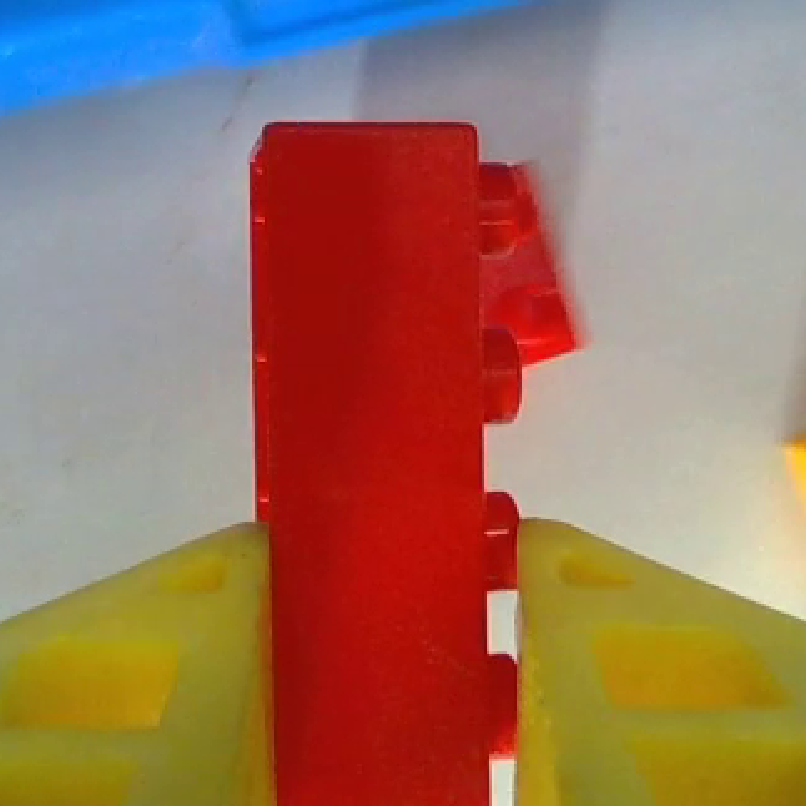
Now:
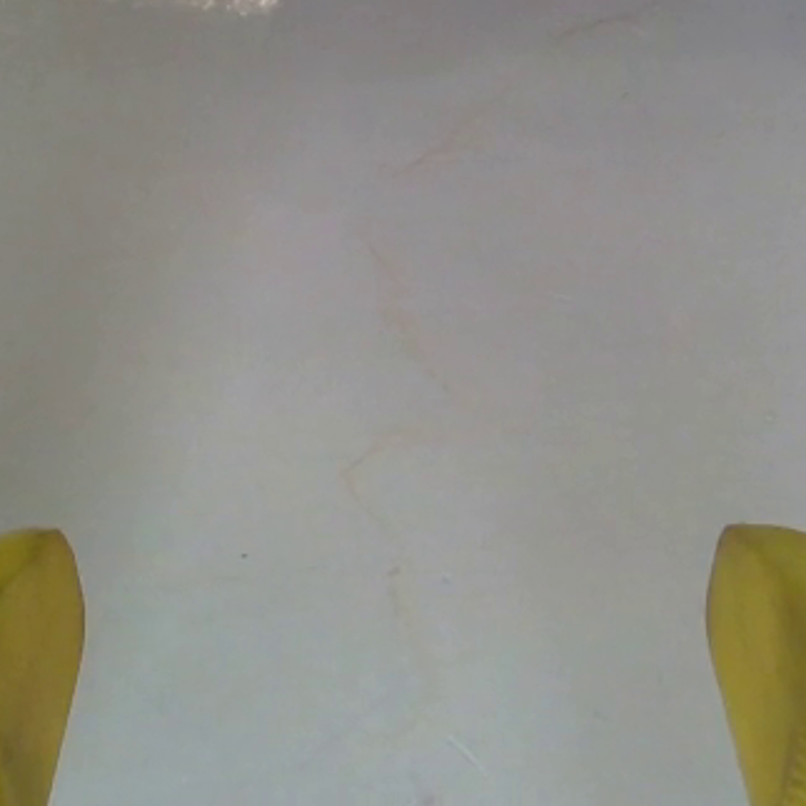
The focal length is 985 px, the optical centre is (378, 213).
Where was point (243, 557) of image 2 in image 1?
out of view
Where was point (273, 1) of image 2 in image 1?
out of view
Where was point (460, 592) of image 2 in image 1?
out of view
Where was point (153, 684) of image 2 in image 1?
out of view
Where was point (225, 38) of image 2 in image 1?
out of view
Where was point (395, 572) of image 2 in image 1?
out of view
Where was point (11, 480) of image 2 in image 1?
out of view
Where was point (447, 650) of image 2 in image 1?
out of view
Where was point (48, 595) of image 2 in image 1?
on the gripper
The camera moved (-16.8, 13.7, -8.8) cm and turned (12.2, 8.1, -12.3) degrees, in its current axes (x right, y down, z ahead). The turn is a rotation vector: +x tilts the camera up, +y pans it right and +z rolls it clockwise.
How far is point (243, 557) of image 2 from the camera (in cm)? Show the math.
Match in image 1: out of view, so can't triangulate
Depth ≈ 15.9 cm
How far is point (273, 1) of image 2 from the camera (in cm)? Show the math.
Match in image 1: out of view, so can't triangulate
Depth ≈ 18.7 cm
